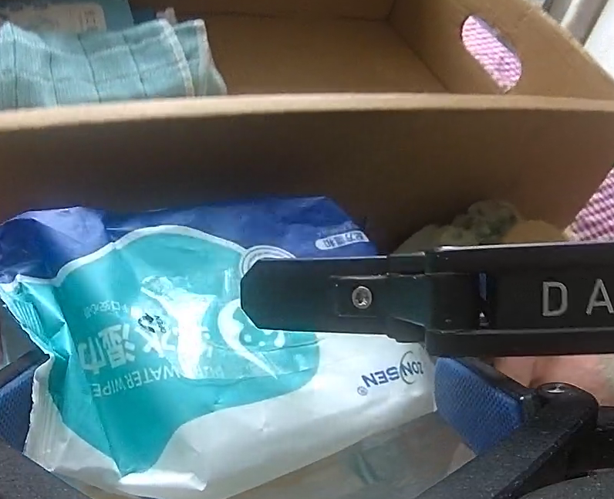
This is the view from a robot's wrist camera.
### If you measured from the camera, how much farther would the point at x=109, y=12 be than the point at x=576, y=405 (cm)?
Roughly 26.9cm.

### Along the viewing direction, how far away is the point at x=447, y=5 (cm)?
It's roughly 42.8cm from the lens.

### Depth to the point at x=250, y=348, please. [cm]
It's 14.6cm away.

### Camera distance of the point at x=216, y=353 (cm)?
That's 14.3cm.

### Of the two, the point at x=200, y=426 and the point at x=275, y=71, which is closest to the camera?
The point at x=200, y=426 is nearer the lens.

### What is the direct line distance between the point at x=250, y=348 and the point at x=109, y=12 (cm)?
Best guess: 30.8cm.

